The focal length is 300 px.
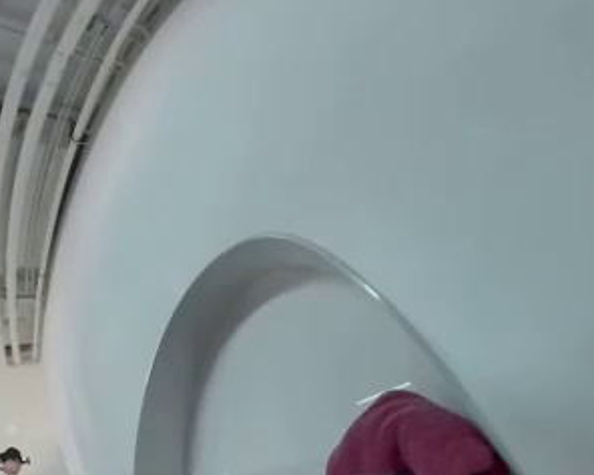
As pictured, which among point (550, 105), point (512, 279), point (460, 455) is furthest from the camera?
point (550, 105)

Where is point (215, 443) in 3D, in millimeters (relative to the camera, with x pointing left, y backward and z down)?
(91, -258, 183)

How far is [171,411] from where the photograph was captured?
293mm

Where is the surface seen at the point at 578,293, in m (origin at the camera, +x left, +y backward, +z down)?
(-0.152, -0.117, 0.022)

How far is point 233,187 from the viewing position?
0.44m

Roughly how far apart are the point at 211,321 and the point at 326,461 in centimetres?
17.6

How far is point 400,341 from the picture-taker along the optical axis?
0.16m

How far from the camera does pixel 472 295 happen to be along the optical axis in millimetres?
160

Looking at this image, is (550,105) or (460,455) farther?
(550,105)

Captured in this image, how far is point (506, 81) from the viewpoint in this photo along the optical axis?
0.726ft

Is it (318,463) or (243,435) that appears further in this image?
(243,435)

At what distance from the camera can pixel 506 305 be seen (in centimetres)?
14.2

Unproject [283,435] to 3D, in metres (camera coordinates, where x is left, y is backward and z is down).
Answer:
(0.020, -0.203, 0.143)

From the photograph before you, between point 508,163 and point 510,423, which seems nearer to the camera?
point 510,423

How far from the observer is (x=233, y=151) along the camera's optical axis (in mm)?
479

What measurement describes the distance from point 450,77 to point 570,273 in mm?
223

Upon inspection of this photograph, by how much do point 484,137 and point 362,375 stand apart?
206 millimetres

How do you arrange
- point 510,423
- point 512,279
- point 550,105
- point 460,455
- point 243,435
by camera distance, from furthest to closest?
1. point 243,435
2. point 550,105
3. point 512,279
4. point 510,423
5. point 460,455

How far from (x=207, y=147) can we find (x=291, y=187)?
27.1 centimetres

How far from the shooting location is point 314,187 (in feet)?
1.05

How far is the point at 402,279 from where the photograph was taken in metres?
0.20

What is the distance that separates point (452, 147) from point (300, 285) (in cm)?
16.6

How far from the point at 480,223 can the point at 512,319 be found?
0.07m
